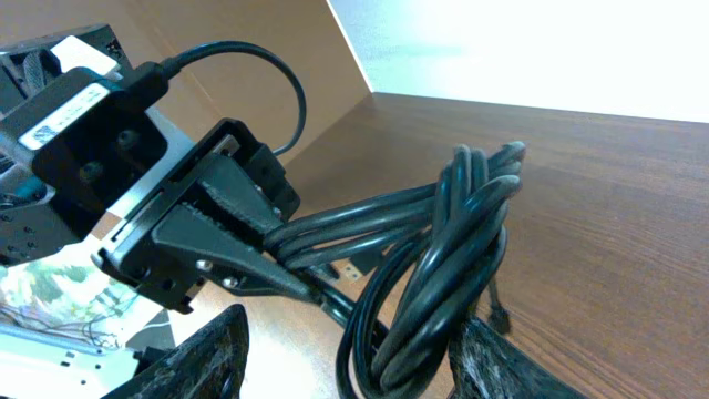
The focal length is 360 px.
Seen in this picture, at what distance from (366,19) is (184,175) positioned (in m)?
0.855

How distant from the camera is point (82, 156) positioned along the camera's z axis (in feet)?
0.433

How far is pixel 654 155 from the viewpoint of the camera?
1.635 feet

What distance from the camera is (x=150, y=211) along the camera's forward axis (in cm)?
17.1

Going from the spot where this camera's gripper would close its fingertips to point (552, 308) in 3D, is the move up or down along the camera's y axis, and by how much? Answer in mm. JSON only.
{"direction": "down", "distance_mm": 95}

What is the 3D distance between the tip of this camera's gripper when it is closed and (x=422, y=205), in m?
0.044

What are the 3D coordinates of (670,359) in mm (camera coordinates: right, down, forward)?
(299, 152, 335)

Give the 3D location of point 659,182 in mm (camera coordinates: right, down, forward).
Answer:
(404, -20, 467)

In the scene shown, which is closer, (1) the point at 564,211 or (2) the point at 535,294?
(2) the point at 535,294

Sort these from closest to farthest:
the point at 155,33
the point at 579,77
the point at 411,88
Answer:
the point at 579,77
the point at 155,33
the point at 411,88

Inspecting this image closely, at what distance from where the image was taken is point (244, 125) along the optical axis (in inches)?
8.12

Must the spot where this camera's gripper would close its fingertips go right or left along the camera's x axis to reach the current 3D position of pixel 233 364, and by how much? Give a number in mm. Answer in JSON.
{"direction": "left", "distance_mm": 26}

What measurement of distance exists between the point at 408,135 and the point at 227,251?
737 mm

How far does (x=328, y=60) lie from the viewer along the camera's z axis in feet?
3.345

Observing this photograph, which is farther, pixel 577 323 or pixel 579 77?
pixel 579 77

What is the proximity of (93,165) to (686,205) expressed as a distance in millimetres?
581

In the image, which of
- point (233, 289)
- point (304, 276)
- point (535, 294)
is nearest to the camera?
point (304, 276)

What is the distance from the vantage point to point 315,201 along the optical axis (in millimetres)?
828

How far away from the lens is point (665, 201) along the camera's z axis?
445 mm

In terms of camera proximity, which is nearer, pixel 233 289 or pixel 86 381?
pixel 233 289

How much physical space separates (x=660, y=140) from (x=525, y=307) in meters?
0.327

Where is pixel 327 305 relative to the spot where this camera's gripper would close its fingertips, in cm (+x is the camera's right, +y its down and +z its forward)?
(-1.0, 1.1, 5.7)

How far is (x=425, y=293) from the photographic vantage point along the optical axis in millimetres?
92

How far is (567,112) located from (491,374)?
2.303 feet

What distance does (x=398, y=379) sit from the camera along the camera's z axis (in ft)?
0.332

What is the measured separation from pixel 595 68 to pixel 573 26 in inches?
2.98

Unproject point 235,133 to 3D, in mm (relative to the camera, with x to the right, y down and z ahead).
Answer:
(-66, -37, 205)
